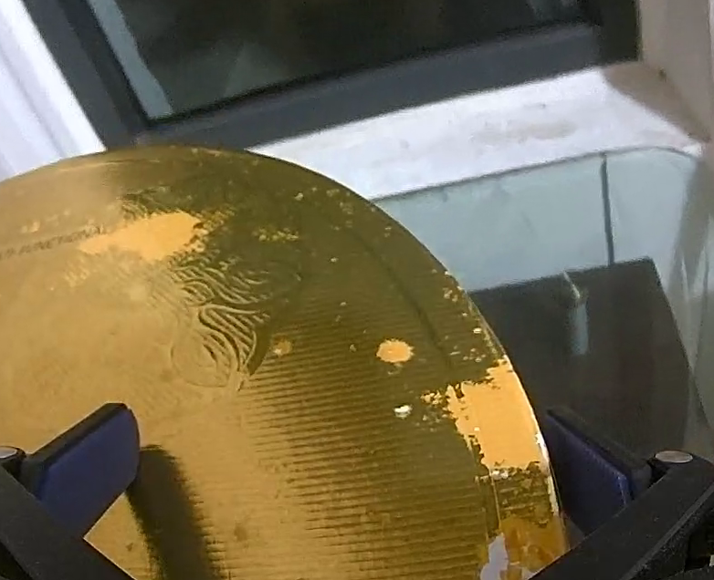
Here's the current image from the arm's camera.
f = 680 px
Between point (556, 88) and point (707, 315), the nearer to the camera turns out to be point (707, 315).
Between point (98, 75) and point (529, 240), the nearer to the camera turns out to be point (529, 240).
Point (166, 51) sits 57.3 cm from the camera.
